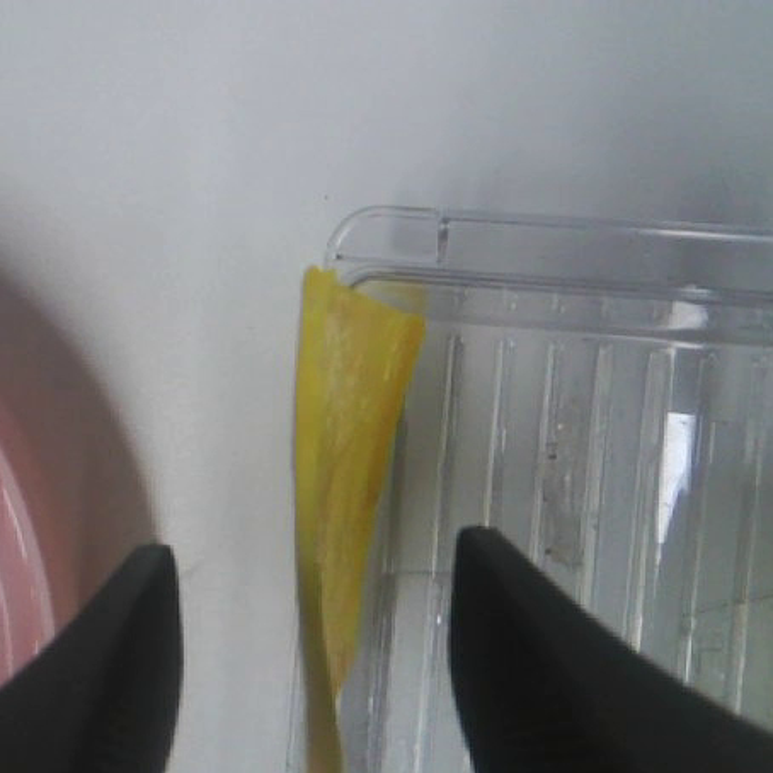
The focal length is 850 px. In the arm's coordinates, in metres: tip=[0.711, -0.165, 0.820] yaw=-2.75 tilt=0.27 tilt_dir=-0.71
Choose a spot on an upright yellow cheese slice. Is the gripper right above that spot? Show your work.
Upright yellow cheese slice: at (351, 426)
Going straight down, the gripper lands at: (308, 570)
Gap right in the picture ≈ 0.005 m
Gap up in the picture ≈ 0.018 m
Picture right, in the arm's axes = (cos(yaw), sin(yaw)) = (cos(-2.75), sin(-2.75)) = (-0.924, -0.382)
Picture up, in the arm's axes = (-sin(yaw), cos(yaw)) = (0.382, -0.924)
Move = gap right * picture right + gap up * picture up = 0.005 * (-0.924, -0.382) + 0.018 * (0.382, -0.924) = (0.002, -0.019) m
Target = tip + move = (0.711, -0.165) + (0.002, -0.019) = (0.713, -0.184) m
Length of the move = sqrt(0.002^2 + (-0.019)^2) = 0.019 m
Lined up (within 0.02 m)? 0.019 < 0.02, so yes
